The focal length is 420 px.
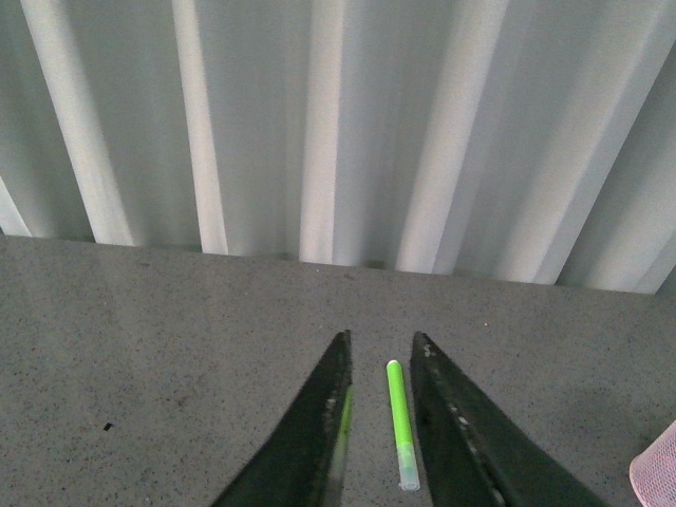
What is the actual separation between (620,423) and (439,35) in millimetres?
456

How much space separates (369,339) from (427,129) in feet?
0.877

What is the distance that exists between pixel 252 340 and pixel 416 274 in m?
0.266

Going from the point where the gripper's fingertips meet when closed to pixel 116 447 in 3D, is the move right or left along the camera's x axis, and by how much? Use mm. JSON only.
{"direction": "left", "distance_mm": 201}

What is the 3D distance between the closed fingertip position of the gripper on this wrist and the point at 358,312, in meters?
0.442

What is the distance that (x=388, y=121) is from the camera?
53.3 cm

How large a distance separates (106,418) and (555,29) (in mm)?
617

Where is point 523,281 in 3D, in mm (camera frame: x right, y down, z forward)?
(283, 33, 641)

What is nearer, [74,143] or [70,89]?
[70,89]

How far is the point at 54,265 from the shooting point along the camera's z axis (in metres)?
0.570

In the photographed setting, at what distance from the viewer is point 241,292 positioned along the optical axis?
1.821 feet

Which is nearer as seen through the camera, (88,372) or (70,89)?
(88,372)

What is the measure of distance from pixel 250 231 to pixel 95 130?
9.24 inches

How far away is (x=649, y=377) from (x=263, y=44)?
594 millimetres

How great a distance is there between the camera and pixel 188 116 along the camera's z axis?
499 mm

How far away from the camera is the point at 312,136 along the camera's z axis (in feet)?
1.706

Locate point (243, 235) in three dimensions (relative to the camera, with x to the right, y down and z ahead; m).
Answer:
(-0.139, -0.036, 0.619)

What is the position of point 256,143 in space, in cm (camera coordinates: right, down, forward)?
(-10.8, -15.4, 55.6)

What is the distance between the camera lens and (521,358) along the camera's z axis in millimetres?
496

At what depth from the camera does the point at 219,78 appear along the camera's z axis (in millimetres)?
473

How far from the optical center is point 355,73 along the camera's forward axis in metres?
0.466

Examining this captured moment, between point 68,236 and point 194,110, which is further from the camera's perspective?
point 68,236

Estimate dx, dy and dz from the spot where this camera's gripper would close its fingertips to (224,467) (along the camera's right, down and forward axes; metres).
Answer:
(-0.105, 0.155, 0.254)

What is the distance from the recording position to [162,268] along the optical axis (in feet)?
1.912

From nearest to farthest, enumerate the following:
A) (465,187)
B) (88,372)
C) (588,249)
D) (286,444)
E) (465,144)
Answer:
(286,444) < (88,372) < (465,144) < (465,187) < (588,249)

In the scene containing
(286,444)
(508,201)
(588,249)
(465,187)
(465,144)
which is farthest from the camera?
(588,249)

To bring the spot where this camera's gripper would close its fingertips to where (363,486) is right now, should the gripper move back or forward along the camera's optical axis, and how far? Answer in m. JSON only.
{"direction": "forward", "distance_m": 0.251}
